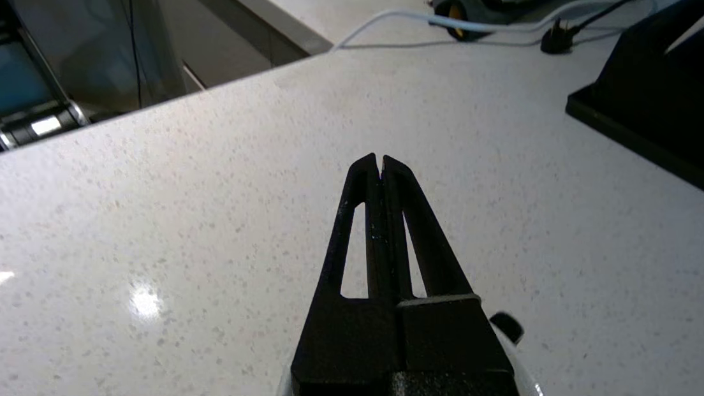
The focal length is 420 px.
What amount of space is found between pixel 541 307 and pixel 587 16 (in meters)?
0.47

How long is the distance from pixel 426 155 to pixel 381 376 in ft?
1.04

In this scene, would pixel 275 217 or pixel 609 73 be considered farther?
pixel 609 73

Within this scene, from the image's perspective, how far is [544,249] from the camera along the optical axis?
1.009ft

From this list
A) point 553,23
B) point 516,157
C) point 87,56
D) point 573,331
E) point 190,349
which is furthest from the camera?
point 87,56

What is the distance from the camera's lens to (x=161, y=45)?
133.5cm

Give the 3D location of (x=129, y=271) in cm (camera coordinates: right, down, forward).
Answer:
(-14.7, 4.9, 27.1)

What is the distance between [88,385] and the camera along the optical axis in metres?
0.22

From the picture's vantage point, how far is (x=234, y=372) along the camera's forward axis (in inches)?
9.16

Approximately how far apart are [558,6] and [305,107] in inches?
17.23

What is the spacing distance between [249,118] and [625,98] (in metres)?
0.35

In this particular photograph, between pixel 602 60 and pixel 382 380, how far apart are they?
0.58 metres

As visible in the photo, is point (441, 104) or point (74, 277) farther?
point (441, 104)

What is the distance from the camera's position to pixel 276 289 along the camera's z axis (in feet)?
0.88

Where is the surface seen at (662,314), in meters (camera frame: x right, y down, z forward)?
(0.206, 0.077, 0.278)

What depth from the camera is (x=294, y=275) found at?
0.909 ft

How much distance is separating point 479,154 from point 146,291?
0.29m

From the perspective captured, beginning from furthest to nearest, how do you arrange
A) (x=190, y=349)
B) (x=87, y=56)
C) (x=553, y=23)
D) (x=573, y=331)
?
1. (x=87, y=56)
2. (x=553, y=23)
3. (x=573, y=331)
4. (x=190, y=349)

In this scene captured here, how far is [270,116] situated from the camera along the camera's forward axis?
0.39 m

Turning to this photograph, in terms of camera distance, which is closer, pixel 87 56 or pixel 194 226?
pixel 194 226

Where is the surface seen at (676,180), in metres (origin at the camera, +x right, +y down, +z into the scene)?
(0.291, -0.016, 0.374)

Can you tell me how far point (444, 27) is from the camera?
0.55 meters

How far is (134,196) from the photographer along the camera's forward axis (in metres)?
0.32
